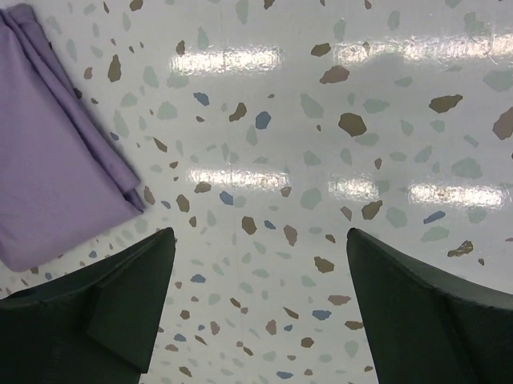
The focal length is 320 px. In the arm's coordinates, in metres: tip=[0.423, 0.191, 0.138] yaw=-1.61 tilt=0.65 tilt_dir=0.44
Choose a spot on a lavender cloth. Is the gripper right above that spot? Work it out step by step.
Lavender cloth: at (68, 187)
Spot straight below the gripper: (311, 175)
Gap right in the picture ≈ -0.246 m
Gap up in the picture ≈ -0.026 m
Picture right, in the arm's axes = (cos(yaw), sin(yaw)) = (cos(-1.61), sin(-1.61)) = (-0.039, -0.999)
Picture up, in the arm's axes = (-sin(yaw), cos(yaw)) = (0.999, -0.039)
Move = gap right × picture right + gap up × picture up = -0.246 × (-0.039, -0.999) + (-0.026) × (0.999, -0.039) = (-0.016, 0.247) m
New position = tip + move = (0.423, 0.191) + (-0.016, 0.247) = (0.407, 0.438) m
Length of the move = √((-0.016)² + 0.247²) = 0.248 m
Lined up (within 0.02 m)? 0.248 ≥ 0.02, so no
